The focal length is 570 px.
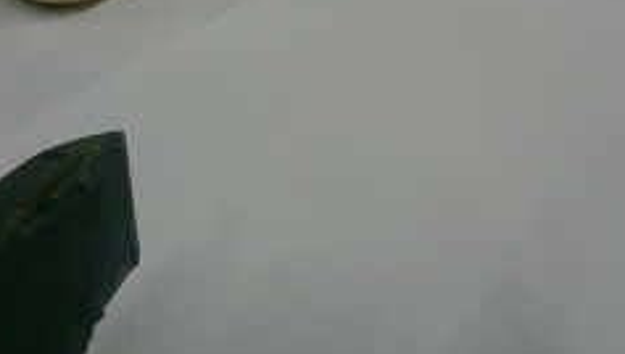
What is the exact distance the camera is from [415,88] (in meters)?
0.232

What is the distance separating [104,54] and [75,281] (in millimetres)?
188

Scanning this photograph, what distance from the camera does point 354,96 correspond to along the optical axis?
0.748 ft

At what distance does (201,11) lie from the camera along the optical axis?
266 mm

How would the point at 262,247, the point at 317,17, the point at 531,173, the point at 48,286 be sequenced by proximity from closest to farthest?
the point at 48,286 → the point at 262,247 → the point at 531,173 → the point at 317,17

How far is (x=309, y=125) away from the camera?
216 millimetres

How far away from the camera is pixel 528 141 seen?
21.2cm

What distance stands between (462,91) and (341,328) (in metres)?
0.116

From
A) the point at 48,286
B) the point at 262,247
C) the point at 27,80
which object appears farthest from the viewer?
the point at 27,80

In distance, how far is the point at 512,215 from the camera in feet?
0.618

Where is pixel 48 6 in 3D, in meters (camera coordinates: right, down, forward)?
(-0.119, -0.078, 0.266)

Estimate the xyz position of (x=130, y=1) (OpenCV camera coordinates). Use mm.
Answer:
(-84, -82, 270)

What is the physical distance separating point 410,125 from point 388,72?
1.32 inches

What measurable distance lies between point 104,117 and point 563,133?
174 mm

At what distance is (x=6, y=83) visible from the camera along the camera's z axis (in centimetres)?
23.0

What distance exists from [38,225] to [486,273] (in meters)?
0.137

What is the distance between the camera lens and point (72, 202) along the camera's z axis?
75 mm

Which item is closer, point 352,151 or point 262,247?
point 262,247

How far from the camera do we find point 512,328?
16.1cm

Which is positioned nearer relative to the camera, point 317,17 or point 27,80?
point 27,80

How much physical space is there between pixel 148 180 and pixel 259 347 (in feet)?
0.234

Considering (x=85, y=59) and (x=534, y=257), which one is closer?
(x=534, y=257)

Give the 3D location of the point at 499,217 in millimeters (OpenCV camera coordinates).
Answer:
(63, 14, 187)
